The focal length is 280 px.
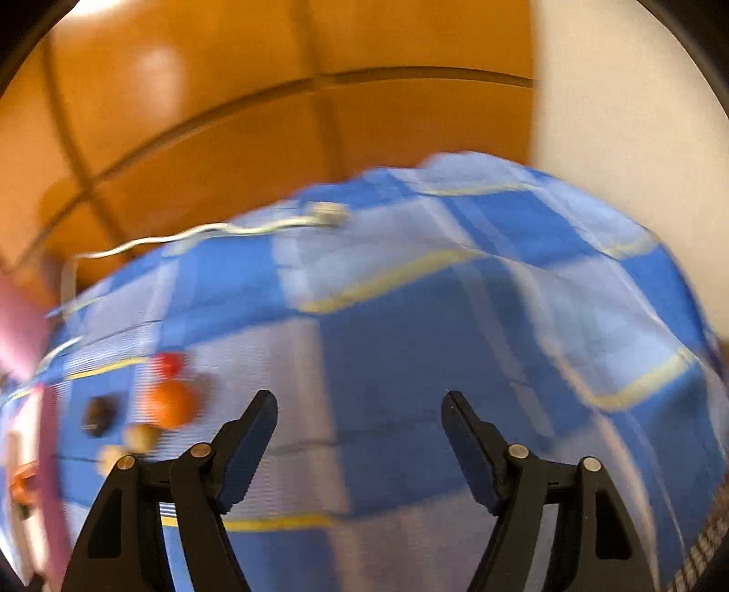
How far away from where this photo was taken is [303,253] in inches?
9.65

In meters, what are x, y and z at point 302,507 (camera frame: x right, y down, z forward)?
(-0.032, 0.109, 0.132)

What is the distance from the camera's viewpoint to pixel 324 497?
0.443 feet

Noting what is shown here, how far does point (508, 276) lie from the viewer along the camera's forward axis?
185 millimetres

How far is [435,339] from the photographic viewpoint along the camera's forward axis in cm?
19.0

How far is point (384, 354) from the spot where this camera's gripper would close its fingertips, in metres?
0.065

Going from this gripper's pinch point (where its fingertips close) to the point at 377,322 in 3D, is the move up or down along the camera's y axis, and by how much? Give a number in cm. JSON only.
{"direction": "up", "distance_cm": 3.2}

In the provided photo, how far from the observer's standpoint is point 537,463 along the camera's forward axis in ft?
0.197

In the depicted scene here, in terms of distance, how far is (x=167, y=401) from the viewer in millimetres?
154

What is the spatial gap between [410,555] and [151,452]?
0.201 meters

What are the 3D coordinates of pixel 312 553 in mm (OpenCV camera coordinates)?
(-26, 130, 113)

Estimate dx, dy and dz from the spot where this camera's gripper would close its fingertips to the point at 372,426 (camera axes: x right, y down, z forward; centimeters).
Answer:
(0.7, 2.9, 3.1)

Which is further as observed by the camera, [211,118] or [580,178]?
[580,178]

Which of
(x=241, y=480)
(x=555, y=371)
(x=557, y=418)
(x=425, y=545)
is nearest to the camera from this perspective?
(x=241, y=480)

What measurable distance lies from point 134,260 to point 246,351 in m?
0.361

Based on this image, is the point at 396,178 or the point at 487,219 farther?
the point at 396,178

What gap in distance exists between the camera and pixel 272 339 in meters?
0.214

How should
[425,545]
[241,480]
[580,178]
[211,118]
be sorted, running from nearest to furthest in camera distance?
[241,480] < [425,545] < [211,118] < [580,178]

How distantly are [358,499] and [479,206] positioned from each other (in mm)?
315

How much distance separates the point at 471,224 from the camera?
0.273 metres

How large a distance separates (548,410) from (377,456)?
11.3cm

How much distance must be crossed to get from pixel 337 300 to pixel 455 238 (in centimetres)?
13.6

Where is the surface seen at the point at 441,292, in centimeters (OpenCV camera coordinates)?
(6.0, -1.8, 19.8)

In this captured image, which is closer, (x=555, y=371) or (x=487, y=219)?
(x=555, y=371)

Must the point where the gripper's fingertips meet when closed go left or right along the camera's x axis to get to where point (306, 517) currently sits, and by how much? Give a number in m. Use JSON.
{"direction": "left", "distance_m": 0.031}

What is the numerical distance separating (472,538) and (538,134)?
597mm

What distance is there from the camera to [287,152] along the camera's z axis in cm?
32.8
